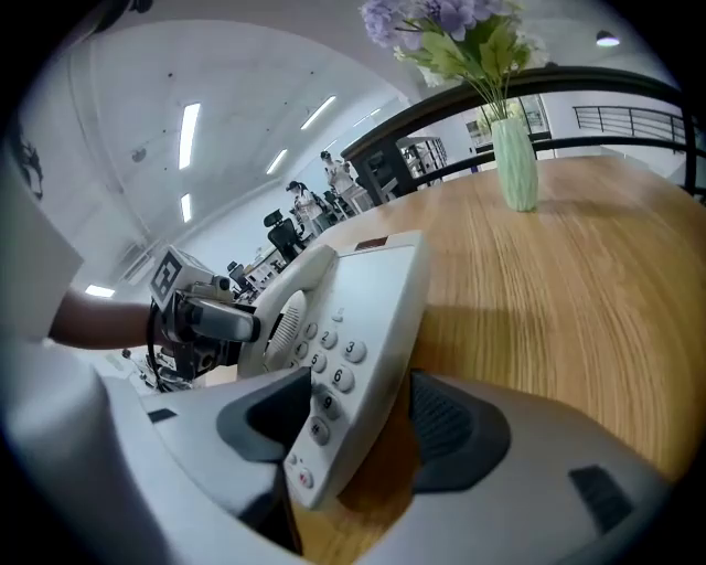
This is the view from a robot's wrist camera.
Prompt: Depth check: which is nearer the camera, the spot at pixel x=450, y=213 or the spot at pixel x=354, y=134?
A: the spot at pixel x=450, y=213 B: the spot at pixel x=354, y=134
Response: A

Prompt: what is distance between the spot at pixel x=380, y=321 and the spot at pixel x=356, y=430
A: 1 cm B: 6 cm C: 3 cm D: 14 cm
Response: B

Prompt: Tell me the distance from the viewpoint to the spot at pixel x=292, y=277.
A: 48 cm B: 24 cm C: 17 cm D: 34 cm
Response: C

Prompt: I'd like to know which is nearer the camera: the spot at pixel x=213, y=364 or the spot at pixel x=356, y=430.
A: the spot at pixel x=356, y=430 B: the spot at pixel x=213, y=364
Response: A

